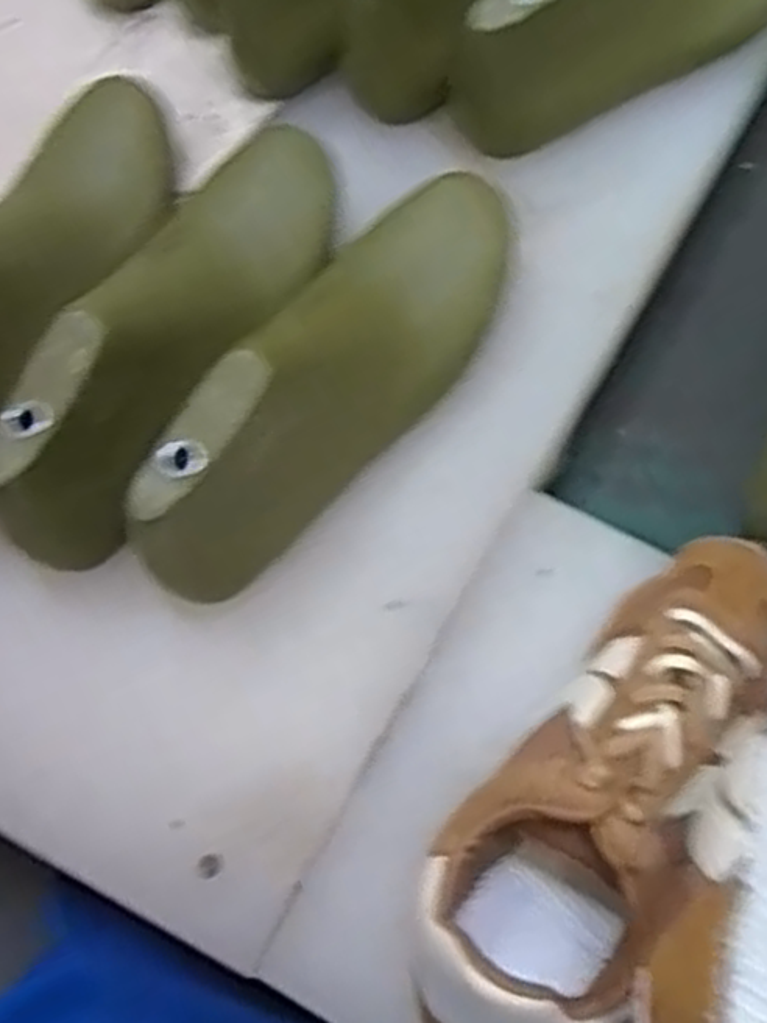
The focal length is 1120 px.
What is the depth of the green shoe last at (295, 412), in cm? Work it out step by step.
Edge pixels: (144, 563), (506, 207)
True size ~ 22.8 cm
Apparent size = sqrt((506 - 144)**2 + (563 - 207)**2) = 508 px
Depth = focal length * true size / apparent size = 1120 * 22.8 / 508 = 50.3 cm
